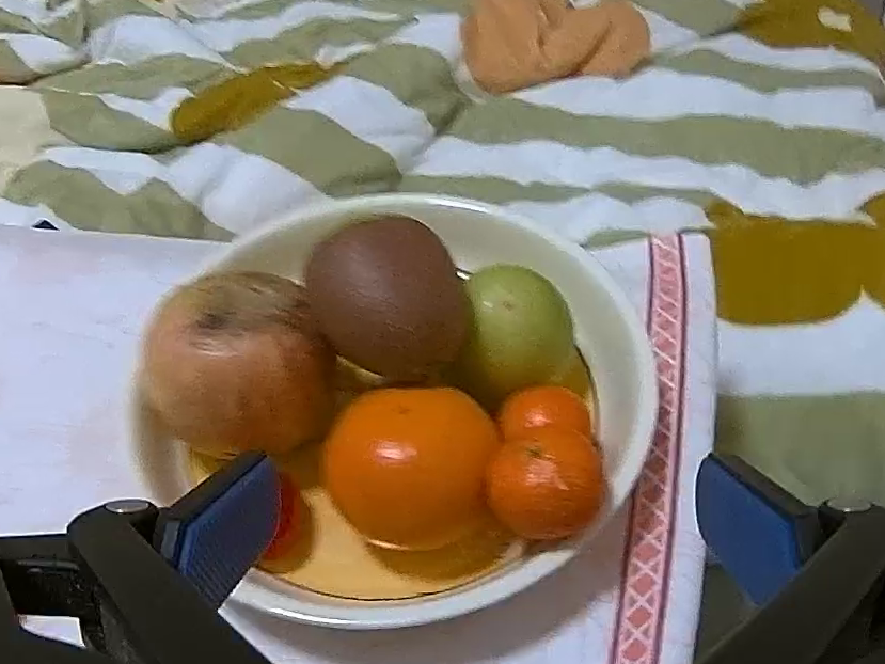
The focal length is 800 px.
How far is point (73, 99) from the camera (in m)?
0.807
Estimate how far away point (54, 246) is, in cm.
39.4
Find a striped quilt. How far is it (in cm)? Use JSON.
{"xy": [429, 110], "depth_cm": 77.8}
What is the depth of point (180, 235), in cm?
63.3
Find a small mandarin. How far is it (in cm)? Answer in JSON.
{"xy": [543, 480], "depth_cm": 22.6}
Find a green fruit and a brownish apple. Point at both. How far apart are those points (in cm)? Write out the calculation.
Green fruit: at (520, 329), depth ≈ 27.7 cm
Brownish apple: at (239, 377), depth ≈ 24.8 cm
Gap in the image plane ≈ 9.3 cm
Depth gap = 27.7 - 24.8 = 2.9 cm
Straight-line distance = √(gap in the image plane² + depth gap²) = √(9.3² + 2.9²) = 9.7 cm
